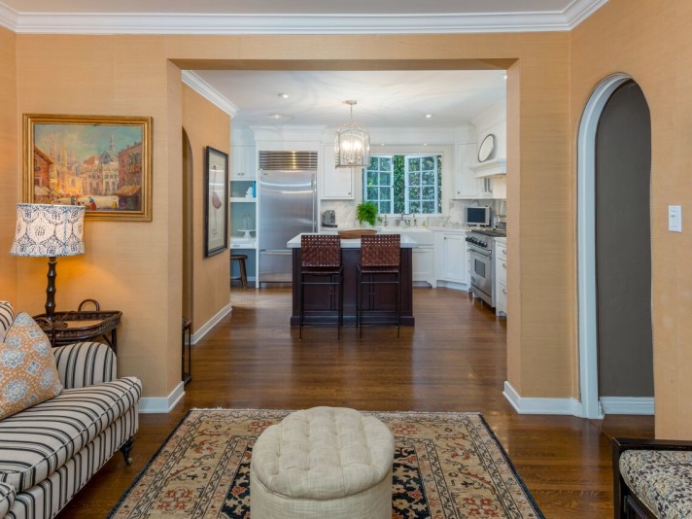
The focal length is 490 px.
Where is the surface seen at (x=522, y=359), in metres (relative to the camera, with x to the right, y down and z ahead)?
(1.21, 0.69, 3.36)

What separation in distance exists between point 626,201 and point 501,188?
4179mm

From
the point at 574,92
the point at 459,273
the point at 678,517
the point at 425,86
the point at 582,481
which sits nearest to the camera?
the point at 678,517

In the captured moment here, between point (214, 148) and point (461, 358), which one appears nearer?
point (461, 358)

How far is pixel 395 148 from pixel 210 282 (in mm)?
4589

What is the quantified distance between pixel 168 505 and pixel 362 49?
9.71 ft

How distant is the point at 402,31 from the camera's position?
3363mm

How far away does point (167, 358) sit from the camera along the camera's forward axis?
3.45 m

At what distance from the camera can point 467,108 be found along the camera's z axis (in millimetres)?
6799

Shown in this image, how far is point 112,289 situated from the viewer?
3.41m

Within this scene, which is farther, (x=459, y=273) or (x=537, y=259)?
(x=459, y=273)

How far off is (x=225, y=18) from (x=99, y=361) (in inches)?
91.6

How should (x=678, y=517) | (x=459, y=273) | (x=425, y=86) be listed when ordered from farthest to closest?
(x=459, y=273) > (x=425, y=86) > (x=678, y=517)

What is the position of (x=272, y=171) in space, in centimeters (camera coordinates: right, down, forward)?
(-126, -151, 846)

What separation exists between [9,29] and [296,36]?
1880mm

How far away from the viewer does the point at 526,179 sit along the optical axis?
330cm

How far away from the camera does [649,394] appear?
327 centimetres

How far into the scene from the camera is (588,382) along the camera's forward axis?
3.23 m

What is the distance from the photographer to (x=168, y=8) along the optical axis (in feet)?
10.5

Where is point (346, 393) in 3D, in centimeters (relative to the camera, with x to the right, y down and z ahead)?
(1, 101, 372)

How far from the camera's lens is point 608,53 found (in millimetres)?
2770

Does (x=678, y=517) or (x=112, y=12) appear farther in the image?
(x=112, y=12)

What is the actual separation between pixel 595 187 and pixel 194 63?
2843 millimetres
